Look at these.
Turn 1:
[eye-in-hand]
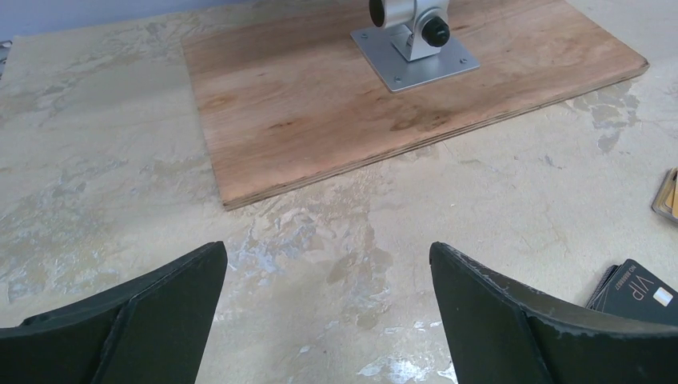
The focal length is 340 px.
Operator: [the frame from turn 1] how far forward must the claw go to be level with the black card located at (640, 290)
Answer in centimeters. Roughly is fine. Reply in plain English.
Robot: 2 centimeters ahead.
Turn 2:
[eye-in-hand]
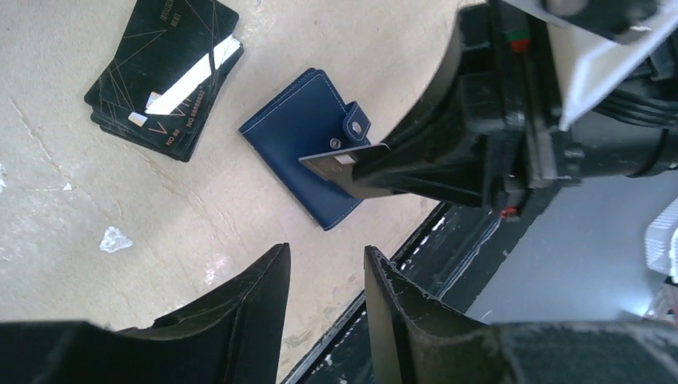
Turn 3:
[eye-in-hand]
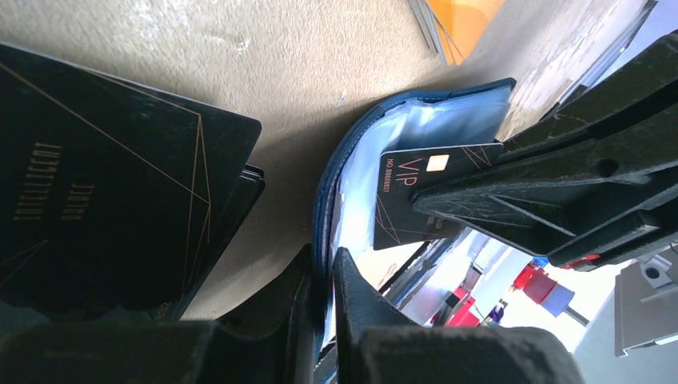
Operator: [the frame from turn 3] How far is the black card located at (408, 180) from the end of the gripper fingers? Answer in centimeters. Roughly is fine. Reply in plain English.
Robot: I estimate 5 centimeters.
